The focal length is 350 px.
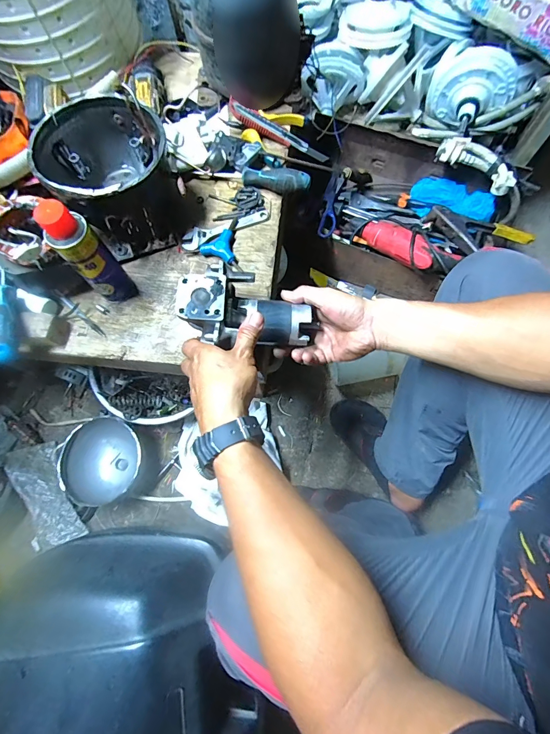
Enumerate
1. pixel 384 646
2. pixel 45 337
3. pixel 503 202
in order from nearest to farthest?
pixel 384 646 → pixel 45 337 → pixel 503 202

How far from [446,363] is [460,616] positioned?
26.0 centimetres

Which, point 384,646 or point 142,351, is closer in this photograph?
point 384,646

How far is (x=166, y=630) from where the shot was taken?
1.402ft

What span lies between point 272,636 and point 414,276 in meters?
0.74

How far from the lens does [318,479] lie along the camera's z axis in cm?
75.0

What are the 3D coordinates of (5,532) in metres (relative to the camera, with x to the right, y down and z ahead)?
(-0.575, 0.352, 0.741)

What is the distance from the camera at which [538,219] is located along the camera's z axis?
3.071 ft

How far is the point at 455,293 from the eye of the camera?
0.45 meters

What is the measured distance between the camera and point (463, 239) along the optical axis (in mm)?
717

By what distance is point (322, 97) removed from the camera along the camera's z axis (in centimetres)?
77.7

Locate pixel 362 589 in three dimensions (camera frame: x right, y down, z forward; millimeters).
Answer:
(68, 174, 272)

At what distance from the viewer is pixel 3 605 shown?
444 mm

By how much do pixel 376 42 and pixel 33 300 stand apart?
0.81 meters

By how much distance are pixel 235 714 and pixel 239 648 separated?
27.8 centimetres

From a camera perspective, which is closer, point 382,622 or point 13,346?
point 382,622

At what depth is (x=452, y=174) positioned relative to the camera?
2.477 feet

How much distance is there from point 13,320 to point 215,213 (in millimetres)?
338

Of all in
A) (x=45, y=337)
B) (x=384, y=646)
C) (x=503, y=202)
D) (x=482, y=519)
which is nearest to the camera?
(x=384, y=646)

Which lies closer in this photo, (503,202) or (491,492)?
(491,492)

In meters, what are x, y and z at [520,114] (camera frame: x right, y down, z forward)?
(0.476, -0.490, 0.674)

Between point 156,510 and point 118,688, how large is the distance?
1.174ft

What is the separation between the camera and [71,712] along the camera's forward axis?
394 mm
